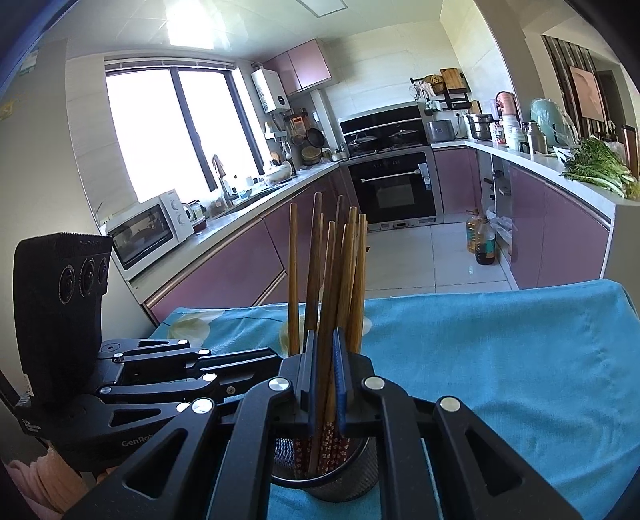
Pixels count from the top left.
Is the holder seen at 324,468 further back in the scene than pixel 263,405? Yes
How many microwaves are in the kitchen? Just one.
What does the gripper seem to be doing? It seems to be picking up chopsticks from a cup or putting them into it.
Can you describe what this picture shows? A black gripper reaches over a table with a blue cloth toward a bunch of chopsticks in a dark mesh cup, with a kitchen of purple cabinets and pale counters behind it.
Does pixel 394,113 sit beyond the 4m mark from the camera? No
